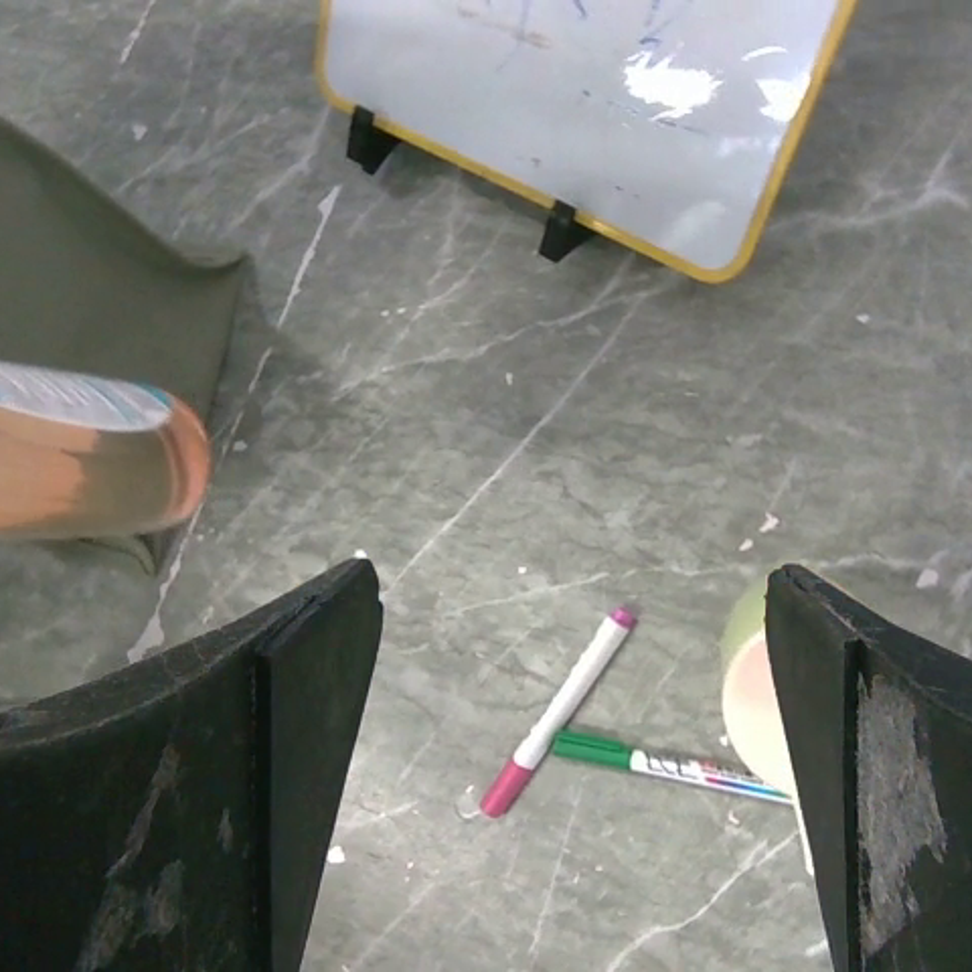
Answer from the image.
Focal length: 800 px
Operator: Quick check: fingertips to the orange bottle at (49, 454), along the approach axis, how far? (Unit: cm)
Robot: approximately 7.5 cm
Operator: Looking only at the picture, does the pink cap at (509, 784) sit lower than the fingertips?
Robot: yes
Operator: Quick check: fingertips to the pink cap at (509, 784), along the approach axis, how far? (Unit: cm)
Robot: approximately 5.2 cm
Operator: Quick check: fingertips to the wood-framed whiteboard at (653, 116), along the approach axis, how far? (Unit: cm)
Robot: approximately 30.5 cm
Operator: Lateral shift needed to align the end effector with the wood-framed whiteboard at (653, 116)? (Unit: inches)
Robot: 1.1 in right
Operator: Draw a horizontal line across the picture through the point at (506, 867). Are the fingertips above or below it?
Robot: above
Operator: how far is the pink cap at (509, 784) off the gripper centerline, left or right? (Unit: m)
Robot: 0.043 m left
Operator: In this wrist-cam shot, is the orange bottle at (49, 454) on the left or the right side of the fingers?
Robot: left
